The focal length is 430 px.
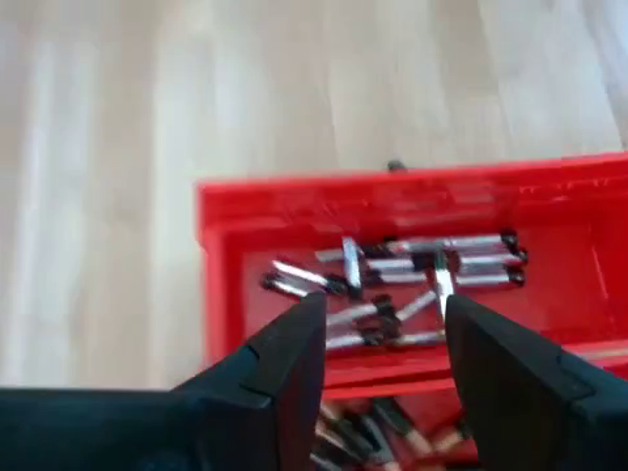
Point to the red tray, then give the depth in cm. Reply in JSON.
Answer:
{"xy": [593, 208], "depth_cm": 28.5}

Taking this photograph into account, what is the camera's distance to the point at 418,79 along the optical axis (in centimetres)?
35.0

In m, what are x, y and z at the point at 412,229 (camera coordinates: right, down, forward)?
(0.069, -0.004, 0.291)

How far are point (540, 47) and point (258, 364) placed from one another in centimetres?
40.1

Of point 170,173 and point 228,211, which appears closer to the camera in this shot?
point 228,211

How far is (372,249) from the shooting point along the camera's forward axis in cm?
29.7

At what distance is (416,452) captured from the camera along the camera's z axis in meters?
0.266

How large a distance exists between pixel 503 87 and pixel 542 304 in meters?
0.182

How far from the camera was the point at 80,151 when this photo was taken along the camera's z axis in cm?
33.2

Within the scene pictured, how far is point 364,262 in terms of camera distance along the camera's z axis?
0.298m

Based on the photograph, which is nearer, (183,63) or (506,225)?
(506,225)

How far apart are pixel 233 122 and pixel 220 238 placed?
0.118 metres

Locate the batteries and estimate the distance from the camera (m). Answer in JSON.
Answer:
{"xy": [416, 267], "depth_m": 0.296}

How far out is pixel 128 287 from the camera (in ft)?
0.995

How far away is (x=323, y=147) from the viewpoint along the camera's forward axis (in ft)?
1.090

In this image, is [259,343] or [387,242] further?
[387,242]

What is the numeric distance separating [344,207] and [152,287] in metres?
0.153

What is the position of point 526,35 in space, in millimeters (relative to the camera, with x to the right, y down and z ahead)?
(187, -175, 362)

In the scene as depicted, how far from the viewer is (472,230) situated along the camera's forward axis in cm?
30.0
